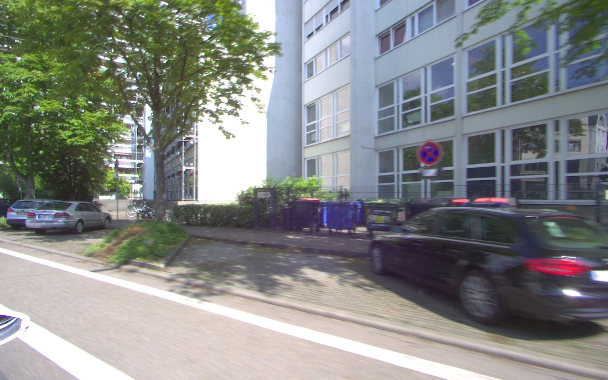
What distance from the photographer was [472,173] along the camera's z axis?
1364cm

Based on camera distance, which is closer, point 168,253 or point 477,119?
point 168,253

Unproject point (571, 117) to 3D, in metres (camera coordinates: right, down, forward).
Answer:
(9.18, -2.57, 10.67)

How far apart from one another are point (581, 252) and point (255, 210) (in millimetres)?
12461

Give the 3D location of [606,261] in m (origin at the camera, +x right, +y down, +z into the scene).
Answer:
(3.14, 0.65, 3.23)

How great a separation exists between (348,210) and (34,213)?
13.0 meters

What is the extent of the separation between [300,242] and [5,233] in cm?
1291

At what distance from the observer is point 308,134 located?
22643mm

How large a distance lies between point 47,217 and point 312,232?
35.7 ft

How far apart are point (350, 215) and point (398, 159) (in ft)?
29.6

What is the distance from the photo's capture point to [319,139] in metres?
20.9

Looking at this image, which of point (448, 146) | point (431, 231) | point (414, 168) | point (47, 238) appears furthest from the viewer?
point (414, 168)

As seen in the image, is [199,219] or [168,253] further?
[199,219]

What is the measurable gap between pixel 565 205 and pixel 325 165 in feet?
49.0

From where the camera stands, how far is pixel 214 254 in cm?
889

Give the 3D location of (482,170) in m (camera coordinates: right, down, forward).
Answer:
(7.60, -1.02, 13.27)

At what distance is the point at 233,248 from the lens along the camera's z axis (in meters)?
10.3

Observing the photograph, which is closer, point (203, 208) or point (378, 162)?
point (203, 208)

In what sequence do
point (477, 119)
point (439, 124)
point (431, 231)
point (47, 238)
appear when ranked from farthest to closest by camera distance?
1. point (439, 124)
2. point (477, 119)
3. point (47, 238)
4. point (431, 231)

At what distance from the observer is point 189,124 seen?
12.4 m

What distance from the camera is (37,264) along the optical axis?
7280 millimetres

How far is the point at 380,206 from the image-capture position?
1163 centimetres

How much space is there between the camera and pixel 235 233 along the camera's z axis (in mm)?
13769
